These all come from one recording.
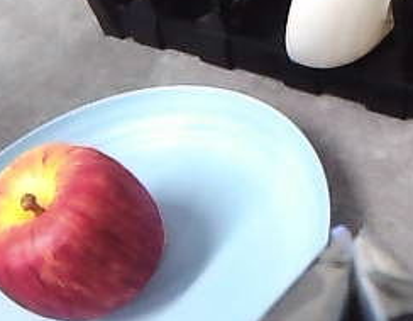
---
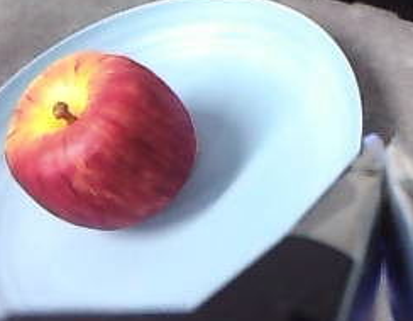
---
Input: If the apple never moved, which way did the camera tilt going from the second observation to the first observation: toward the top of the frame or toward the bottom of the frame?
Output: toward the top of the frame
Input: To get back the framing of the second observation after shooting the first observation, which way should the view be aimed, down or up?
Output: down
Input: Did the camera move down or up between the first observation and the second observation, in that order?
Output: down
